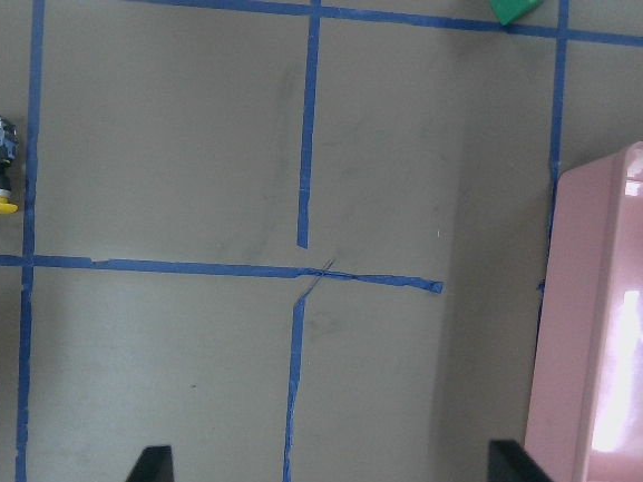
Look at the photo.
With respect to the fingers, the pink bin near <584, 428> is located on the right.
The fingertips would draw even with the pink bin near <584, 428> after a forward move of 24.4 centimeters.
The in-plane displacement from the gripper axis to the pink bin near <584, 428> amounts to 22.3 centimeters right and 9.8 centimeters down.
